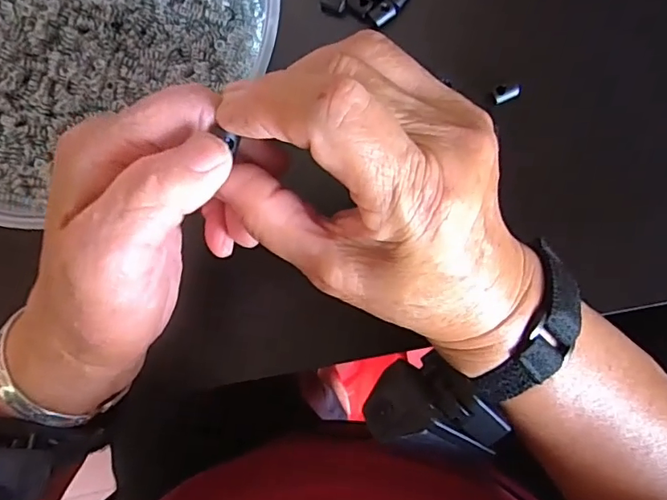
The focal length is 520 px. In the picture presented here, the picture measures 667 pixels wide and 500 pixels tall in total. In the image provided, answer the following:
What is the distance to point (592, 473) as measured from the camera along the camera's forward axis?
244mm

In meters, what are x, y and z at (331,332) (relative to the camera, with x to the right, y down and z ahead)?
(-0.001, 0.048, 0.304)

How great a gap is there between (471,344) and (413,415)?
0.04 metres

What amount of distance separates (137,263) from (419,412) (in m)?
0.12

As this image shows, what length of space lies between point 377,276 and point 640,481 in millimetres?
172

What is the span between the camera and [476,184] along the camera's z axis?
0.15m

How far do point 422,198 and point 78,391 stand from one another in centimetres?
14.6

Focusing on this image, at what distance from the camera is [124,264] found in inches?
6.36

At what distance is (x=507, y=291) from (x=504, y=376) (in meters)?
0.04

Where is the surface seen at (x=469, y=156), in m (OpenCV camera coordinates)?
(0.040, -0.027, 0.151)

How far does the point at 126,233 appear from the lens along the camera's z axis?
159mm

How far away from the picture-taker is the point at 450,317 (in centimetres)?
19.0

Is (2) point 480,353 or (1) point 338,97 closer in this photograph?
(1) point 338,97

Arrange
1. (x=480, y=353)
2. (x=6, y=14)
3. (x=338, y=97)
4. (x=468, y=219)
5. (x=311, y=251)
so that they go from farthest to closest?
(x=6, y=14) > (x=480, y=353) > (x=311, y=251) > (x=468, y=219) > (x=338, y=97)

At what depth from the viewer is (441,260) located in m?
0.16

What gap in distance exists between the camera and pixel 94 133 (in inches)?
6.82

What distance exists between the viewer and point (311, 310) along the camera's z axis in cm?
30.7

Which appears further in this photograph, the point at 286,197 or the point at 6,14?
the point at 6,14

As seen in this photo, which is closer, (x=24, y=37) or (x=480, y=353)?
(x=480, y=353)

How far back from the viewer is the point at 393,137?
140 millimetres

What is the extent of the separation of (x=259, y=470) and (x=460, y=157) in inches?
10.07

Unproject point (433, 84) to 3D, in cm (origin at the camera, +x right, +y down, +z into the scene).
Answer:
(3.2, -5.3, 16.7)

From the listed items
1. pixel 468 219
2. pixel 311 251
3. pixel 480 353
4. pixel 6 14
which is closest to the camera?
pixel 468 219
